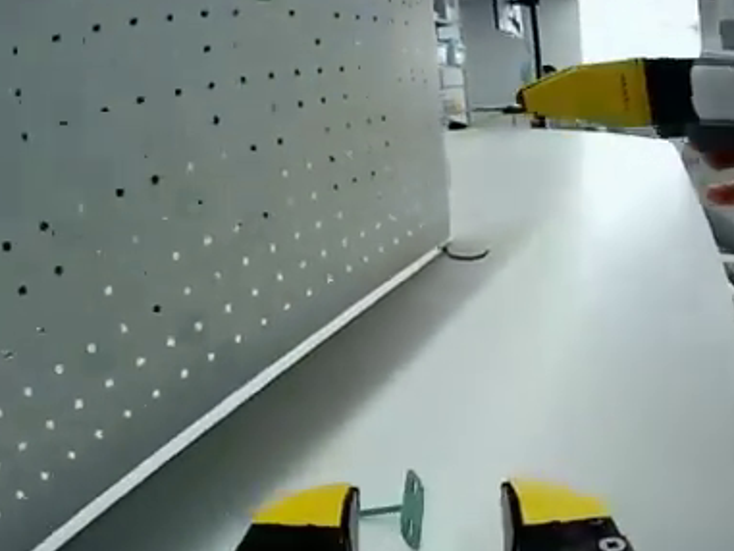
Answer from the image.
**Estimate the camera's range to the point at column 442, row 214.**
The depth is 49.8cm.

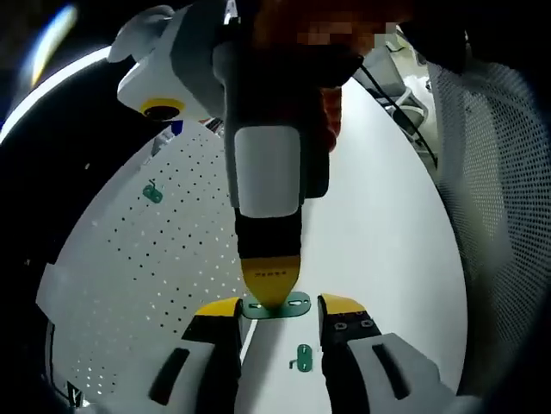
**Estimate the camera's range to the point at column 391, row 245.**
The depth is 21.6cm.

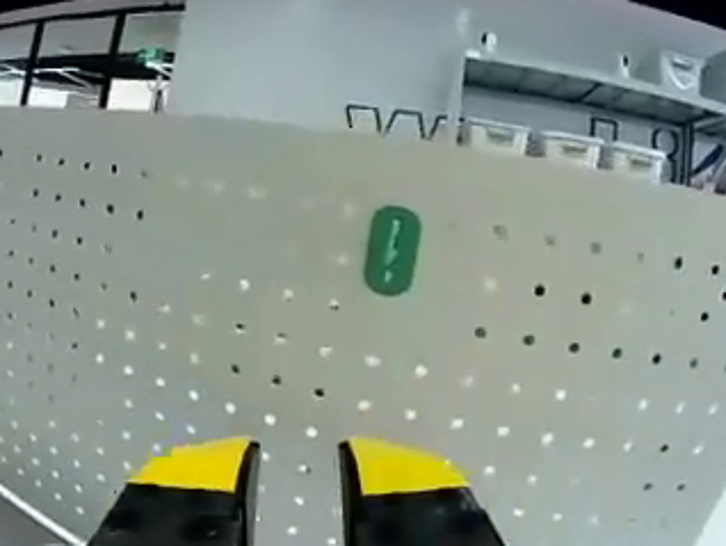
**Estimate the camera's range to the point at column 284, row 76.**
The depth is 257.6cm.

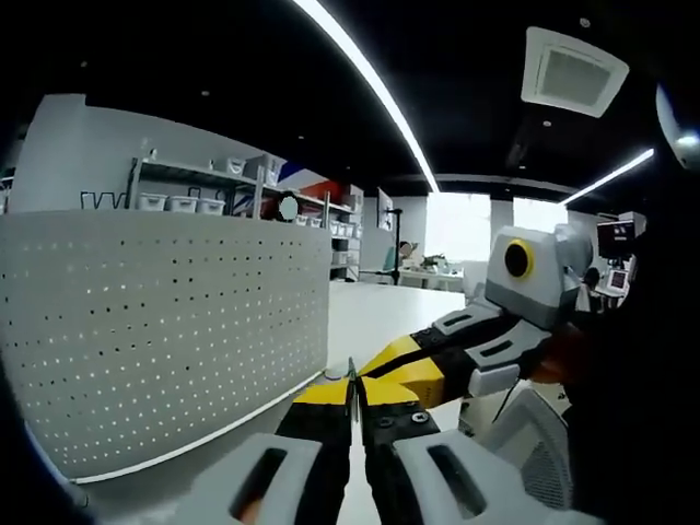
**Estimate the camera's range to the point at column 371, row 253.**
The depth is 557.7cm.

